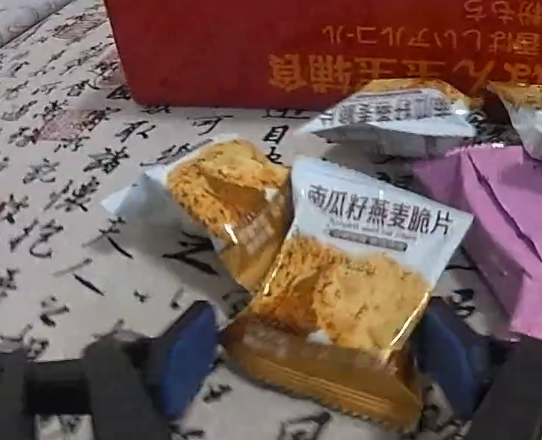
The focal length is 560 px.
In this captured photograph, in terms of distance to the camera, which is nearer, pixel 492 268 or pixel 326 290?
pixel 326 290

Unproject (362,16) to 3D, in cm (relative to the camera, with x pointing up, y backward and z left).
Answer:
(8.4, -21.7, -3.7)

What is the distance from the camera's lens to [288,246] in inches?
5.61

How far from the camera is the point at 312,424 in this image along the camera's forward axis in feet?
0.456

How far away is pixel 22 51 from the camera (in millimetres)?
394

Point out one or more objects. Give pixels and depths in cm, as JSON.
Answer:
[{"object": "orange cardboard box", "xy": [430, 66], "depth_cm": 22.3}]

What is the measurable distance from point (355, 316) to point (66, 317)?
108 mm

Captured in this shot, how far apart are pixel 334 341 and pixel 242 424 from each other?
4.2 cm

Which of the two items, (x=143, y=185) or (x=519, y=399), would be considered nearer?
(x=519, y=399)

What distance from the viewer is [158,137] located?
26.4cm

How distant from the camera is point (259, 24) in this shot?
0.234 meters

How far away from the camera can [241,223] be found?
17.1cm

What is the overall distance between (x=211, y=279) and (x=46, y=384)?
0.347 ft

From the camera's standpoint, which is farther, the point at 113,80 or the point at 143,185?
the point at 113,80

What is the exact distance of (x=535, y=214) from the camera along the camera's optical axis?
15.9cm

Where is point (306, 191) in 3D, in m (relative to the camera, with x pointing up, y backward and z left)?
(0.008, -0.149, -0.010)

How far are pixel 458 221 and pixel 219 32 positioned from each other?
15.4 centimetres

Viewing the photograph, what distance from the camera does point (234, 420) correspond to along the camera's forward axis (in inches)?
5.74
